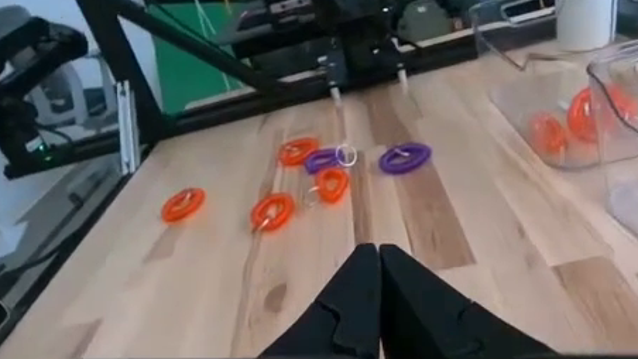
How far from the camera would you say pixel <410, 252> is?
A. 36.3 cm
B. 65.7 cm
A
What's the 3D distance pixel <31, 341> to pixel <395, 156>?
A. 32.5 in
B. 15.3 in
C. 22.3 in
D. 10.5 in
B
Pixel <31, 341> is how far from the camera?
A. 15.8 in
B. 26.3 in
A
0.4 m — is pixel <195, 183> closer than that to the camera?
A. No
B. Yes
A
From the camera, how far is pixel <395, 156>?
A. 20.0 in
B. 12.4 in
A
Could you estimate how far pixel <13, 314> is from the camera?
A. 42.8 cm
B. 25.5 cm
A
